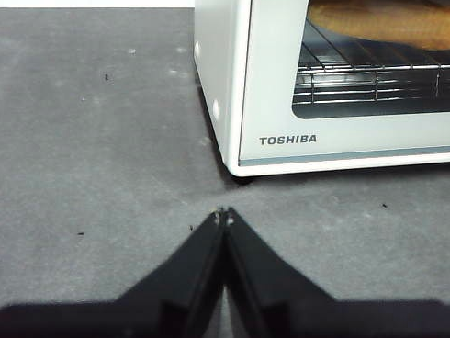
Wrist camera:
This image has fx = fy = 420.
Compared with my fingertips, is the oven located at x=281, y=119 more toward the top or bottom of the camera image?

top

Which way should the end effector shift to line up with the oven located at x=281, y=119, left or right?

right

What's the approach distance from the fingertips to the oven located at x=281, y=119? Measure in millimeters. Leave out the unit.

157

